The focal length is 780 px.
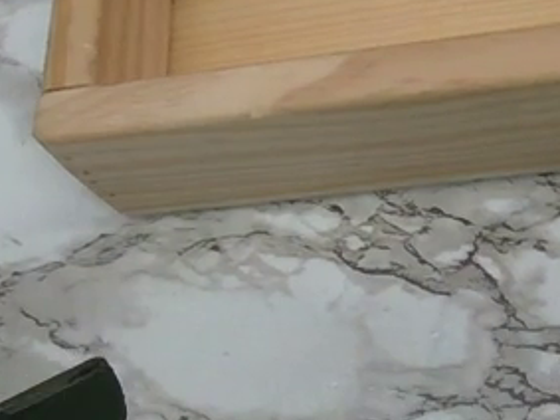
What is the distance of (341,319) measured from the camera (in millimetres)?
232

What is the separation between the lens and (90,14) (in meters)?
0.237

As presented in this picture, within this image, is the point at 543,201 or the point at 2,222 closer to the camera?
the point at 543,201

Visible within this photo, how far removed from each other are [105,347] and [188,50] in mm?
106

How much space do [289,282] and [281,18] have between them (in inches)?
3.71

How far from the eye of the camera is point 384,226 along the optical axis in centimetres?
24.0

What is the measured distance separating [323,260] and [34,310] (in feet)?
0.320

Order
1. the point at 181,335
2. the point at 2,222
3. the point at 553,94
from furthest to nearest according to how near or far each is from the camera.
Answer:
the point at 2,222 → the point at 181,335 → the point at 553,94

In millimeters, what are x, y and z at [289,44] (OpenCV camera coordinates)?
(4, -56, 270)

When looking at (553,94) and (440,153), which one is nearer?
(553,94)

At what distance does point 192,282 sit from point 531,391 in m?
0.110

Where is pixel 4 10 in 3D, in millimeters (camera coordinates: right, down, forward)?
(-104, -76, 321)

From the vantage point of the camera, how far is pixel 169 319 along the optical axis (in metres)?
0.248

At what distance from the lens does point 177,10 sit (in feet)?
0.950

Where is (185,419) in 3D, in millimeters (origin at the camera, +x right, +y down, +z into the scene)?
(-28, 63, 234)

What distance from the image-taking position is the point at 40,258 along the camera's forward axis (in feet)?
0.889

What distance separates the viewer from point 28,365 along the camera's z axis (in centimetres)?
25.6

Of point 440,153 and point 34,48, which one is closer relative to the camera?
point 440,153

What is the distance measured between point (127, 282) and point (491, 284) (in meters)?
0.116

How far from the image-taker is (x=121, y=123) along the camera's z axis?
0.222m

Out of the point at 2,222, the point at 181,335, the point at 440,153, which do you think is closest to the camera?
the point at 440,153

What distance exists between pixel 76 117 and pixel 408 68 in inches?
3.63

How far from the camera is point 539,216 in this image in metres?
0.227
